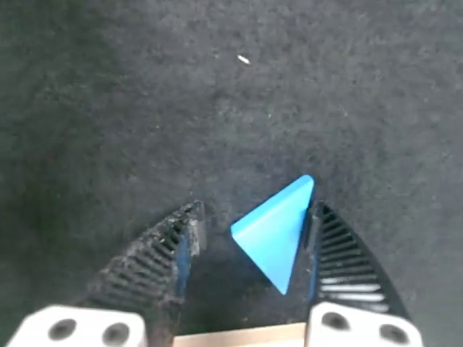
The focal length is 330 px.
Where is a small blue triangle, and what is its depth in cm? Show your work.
Location: (274, 231)
Edge pixels: (238, 219), (300, 236)
Size in the image = √((300 - 238)² + (236 - 219)²) = 64 px
Real size ≈ 2.5 cm
Depth = focal length · real size / size in the image = 330 · 2.5 / 64 = 12.9 cm
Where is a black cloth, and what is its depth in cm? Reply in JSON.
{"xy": [347, 87], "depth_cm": 11.3}
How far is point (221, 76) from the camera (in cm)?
10.6
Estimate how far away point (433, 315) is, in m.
0.15
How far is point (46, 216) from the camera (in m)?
0.12
